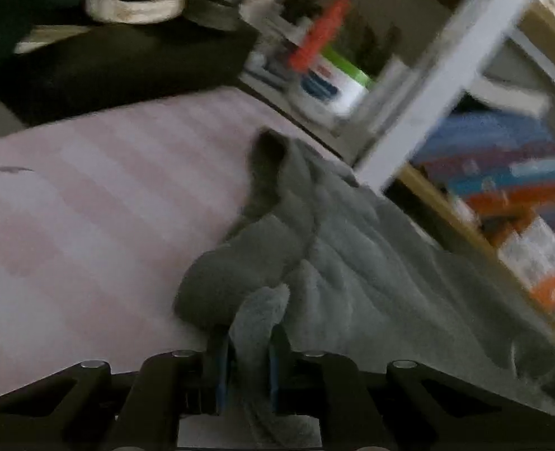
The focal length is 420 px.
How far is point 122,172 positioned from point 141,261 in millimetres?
68

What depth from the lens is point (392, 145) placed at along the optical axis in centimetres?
48.7

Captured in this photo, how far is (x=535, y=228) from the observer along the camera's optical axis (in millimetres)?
498

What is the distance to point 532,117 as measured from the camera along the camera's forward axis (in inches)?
20.08

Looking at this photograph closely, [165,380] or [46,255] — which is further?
[46,255]

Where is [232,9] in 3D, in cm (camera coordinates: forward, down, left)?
(39.8, -22.7, 4.5)

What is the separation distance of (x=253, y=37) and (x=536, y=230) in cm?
45.6

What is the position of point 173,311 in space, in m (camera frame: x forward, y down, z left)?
(0.170, 0.036, 0.043)

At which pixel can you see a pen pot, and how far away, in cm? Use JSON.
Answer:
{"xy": [335, 81], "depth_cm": 53.3}

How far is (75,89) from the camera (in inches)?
10.02

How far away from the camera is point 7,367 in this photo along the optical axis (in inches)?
4.16

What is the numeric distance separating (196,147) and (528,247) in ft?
1.532

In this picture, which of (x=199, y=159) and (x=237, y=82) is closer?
(x=199, y=159)

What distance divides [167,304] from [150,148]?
0.129 m

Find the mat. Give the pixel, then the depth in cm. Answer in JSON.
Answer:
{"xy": [28, 249], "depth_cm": 14.4}

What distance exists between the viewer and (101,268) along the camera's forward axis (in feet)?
0.532

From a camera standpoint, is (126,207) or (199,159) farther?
(199,159)

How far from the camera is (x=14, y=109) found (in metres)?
0.242

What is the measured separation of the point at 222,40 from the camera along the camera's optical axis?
0.416 metres
